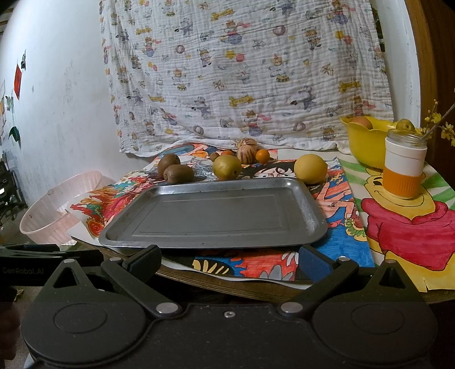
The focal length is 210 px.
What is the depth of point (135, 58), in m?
0.62
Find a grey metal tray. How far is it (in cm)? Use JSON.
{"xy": [266, 212], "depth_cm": 30.7}
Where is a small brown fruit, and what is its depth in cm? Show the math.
Location: (169, 159)
Edge pixels: (157, 170), (177, 155)
Apparent span = sqrt((177 - 157)^2 + (170 - 155)^2) = 25 px
Actual span ≈ 5.9 cm
Depth = focal length * actual span / apparent span = 210 * 5.9 / 25 = 49.6 cm
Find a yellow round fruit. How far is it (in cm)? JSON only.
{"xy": [310, 168], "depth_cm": 35.6}
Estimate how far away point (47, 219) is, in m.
0.88
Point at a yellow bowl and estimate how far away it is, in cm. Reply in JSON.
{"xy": [367, 144], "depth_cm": 36.7}
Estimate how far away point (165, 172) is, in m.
0.43
